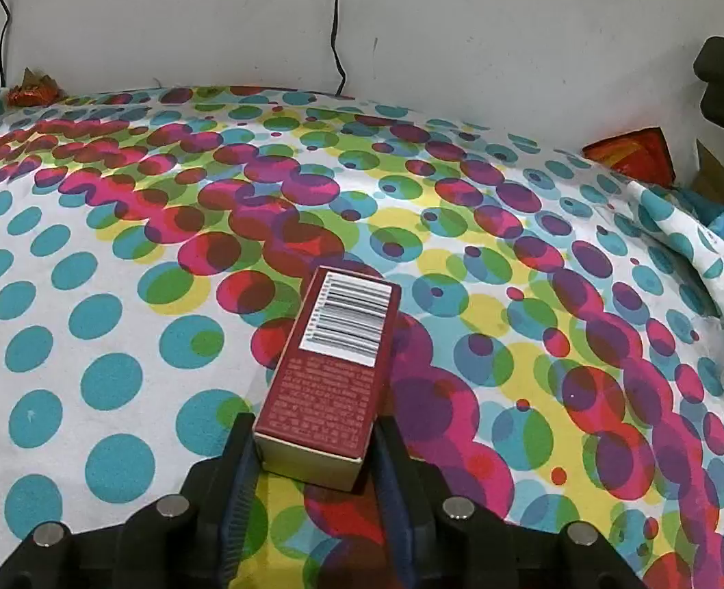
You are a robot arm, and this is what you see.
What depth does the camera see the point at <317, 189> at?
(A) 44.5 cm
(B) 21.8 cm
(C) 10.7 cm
B
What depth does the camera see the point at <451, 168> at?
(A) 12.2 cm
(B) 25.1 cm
B
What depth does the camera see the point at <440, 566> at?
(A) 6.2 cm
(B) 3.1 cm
A
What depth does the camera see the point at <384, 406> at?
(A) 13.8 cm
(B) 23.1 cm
A
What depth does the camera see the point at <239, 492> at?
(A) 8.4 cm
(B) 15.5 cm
A
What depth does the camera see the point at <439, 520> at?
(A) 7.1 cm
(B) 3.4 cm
A
